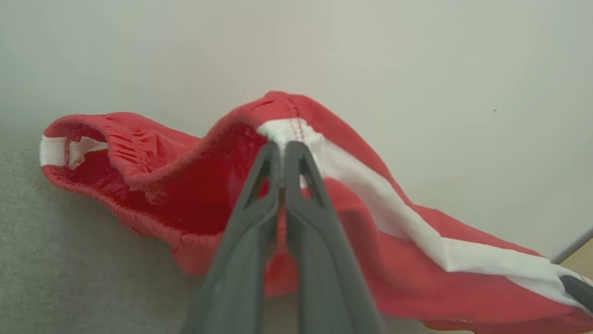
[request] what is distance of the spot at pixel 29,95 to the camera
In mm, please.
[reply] Its depth is about 340 mm.
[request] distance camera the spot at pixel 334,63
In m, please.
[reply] Estimated at 0.417 m.
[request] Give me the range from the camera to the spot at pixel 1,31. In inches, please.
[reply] Its depth is about 11.7 in.
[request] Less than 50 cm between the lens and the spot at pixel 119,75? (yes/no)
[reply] yes
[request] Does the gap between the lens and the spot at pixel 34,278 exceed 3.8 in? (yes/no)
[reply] yes
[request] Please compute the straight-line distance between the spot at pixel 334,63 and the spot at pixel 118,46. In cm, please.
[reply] Just about 23.6 cm.
